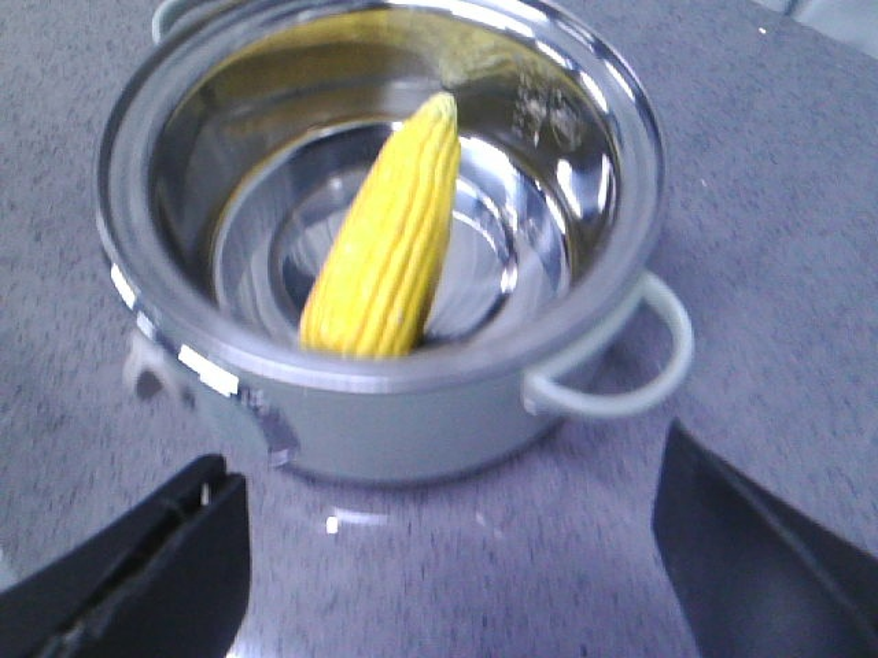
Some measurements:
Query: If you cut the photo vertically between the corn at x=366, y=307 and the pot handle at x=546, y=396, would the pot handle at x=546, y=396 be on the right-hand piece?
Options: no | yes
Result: yes
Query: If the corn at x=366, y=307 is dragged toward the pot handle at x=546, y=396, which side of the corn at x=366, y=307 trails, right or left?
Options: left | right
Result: left
